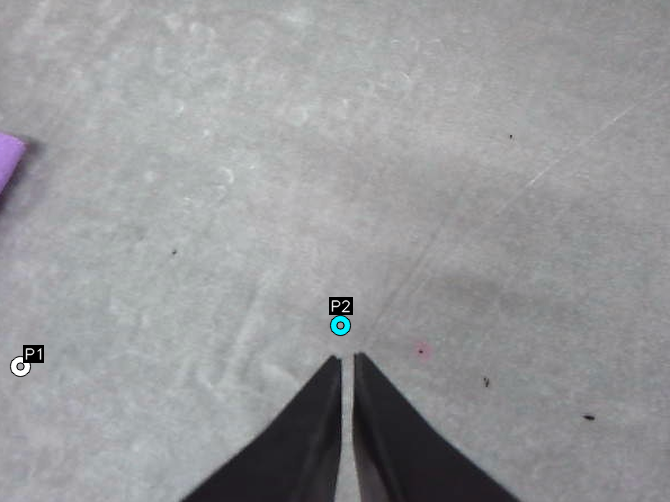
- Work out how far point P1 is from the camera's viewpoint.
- 29.7 cm, roughly.
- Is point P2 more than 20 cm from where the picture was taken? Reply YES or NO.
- YES
